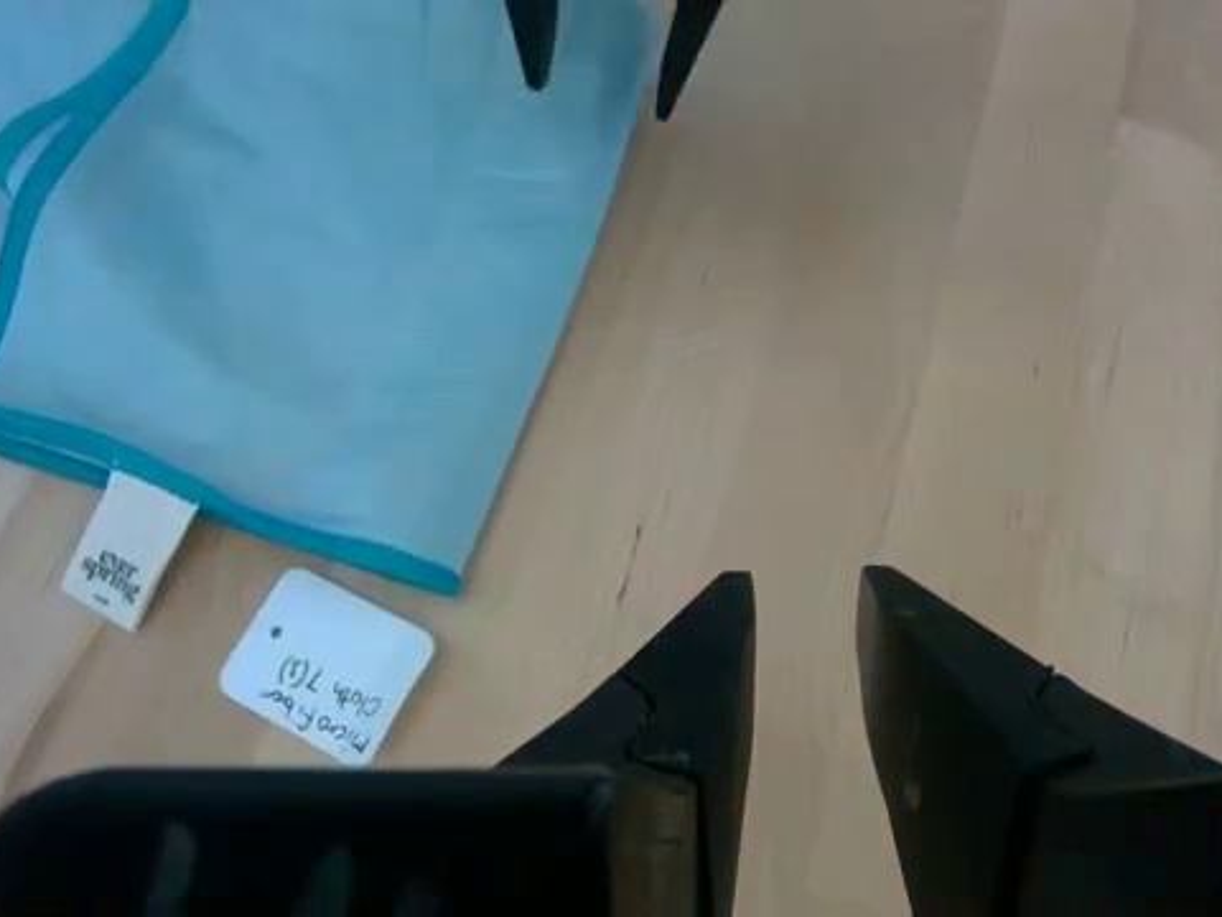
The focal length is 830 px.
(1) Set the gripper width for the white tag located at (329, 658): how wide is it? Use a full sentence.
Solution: The estimated width of the white tag located at (329, 658) is 1.7 in.
